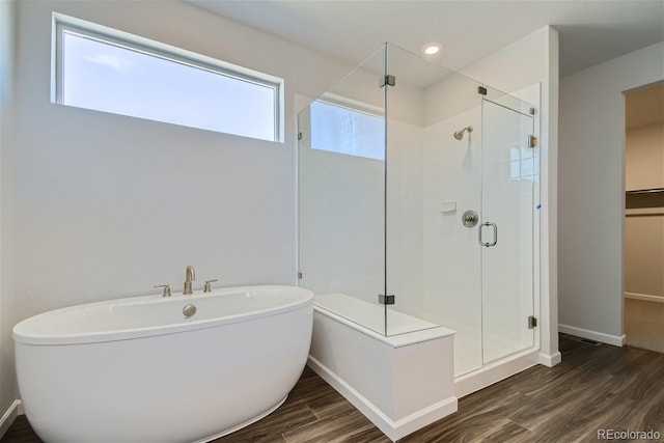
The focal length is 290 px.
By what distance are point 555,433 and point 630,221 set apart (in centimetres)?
442

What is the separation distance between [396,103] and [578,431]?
8.70ft

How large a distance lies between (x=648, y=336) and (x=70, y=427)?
14.8ft

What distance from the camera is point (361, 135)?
8.23 feet

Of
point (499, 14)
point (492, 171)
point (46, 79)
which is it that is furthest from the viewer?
point (492, 171)

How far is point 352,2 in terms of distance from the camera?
2.10 metres

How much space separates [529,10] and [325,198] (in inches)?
81.7

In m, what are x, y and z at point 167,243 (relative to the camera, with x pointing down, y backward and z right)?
(0.15, -2.05, -1.15)

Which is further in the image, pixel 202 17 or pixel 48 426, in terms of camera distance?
pixel 202 17

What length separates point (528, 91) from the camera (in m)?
2.45

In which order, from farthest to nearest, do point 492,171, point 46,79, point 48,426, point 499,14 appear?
point 492,171 > point 499,14 > point 46,79 > point 48,426

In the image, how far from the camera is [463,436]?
58.1 inches

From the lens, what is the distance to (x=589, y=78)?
2.91 metres

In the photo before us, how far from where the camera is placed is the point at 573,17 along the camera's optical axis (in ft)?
7.25

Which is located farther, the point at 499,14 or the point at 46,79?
the point at 499,14

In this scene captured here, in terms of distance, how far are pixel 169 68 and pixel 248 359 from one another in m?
2.16

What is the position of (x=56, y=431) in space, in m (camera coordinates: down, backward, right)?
(0.89, -1.23, -1.16)

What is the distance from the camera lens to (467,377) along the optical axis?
189 cm

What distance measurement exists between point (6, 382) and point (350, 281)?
2119 mm

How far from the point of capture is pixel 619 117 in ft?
8.86

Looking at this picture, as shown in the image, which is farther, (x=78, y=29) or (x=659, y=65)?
(x=659, y=65)

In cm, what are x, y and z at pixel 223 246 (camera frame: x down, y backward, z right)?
(19, -225, -84)

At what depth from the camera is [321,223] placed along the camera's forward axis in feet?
8.47
